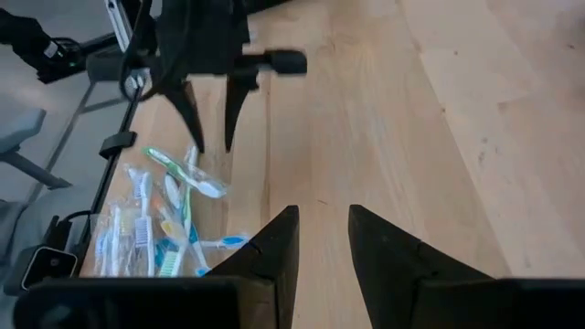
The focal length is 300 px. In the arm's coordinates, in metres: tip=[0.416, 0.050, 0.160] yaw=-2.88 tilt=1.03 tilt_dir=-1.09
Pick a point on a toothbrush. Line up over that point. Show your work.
Toothbrush: at (212, 188)
Spot straight below the gripper: (374, 302)
Error right in the picture ≈ -0.160 m
Error up in the picture ≈ 0.128 m
Picture right, in the arm's axes = (cos(yaw), sin(yaw)) = (cos(-2.88), sin(-2.88)) = (-0.966, -0.259)
Picture up, in the arm's axes = (-sin(yaw), cos(yaw)) = (0.259, -0.966)
Move = error right × picture right + error up × picture up = -0.160 × (-0.966, -0.259) + 0.128 × (0.259, -0.966) = (0.188, -0.082) m
New position = tip + move = (0.416, 0.050) + (0.188, -0.082) = (0.604, -0.032) m
Distance to move = √(0.188² + (-0.082)²) = 0.205 m
Already lined up (within 0.02 m)? 0.205 ≥ 0.02, so no
